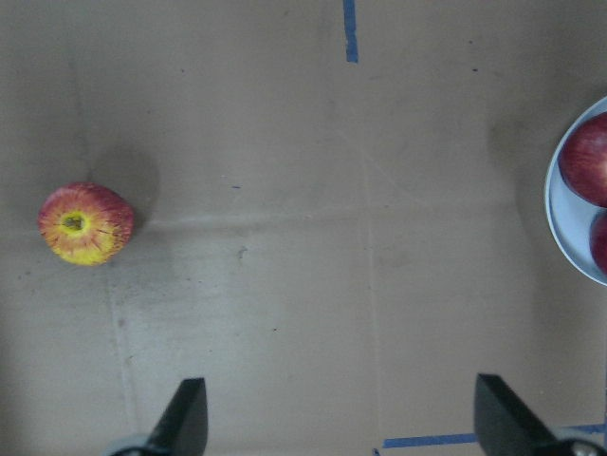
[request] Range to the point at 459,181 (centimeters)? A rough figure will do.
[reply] 40 centimeters
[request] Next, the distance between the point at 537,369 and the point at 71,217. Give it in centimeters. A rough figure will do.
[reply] 45 centimeters
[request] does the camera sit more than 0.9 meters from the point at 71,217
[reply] no
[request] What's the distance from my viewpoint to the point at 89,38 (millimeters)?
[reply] 385 millimeters
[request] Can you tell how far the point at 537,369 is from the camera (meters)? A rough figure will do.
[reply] 0.43 meters
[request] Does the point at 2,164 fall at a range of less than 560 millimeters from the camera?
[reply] yes
